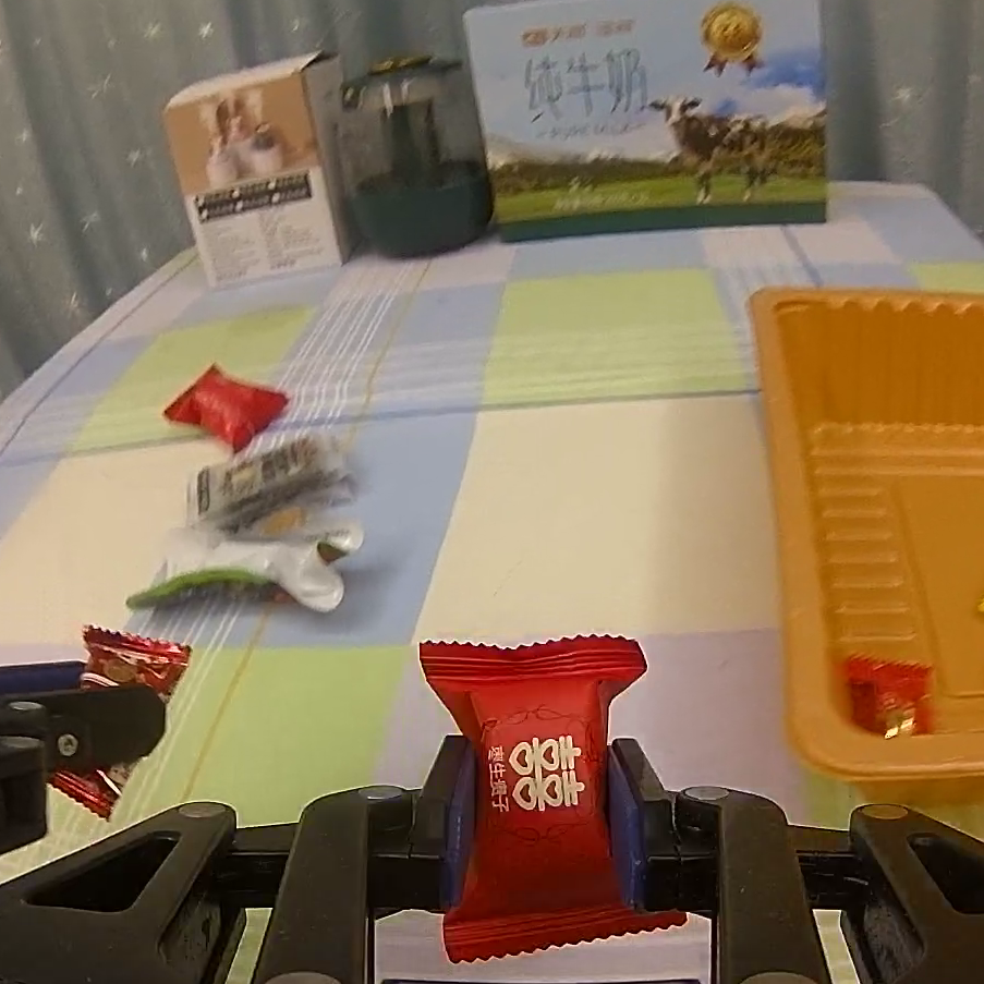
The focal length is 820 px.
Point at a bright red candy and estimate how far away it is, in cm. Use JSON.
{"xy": [532, 706], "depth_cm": 14.1}
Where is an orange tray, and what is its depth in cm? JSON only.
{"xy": [944, 436], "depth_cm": 37.1}
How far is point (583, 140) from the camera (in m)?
0.582
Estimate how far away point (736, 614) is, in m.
0.308
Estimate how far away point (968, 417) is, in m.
0.370
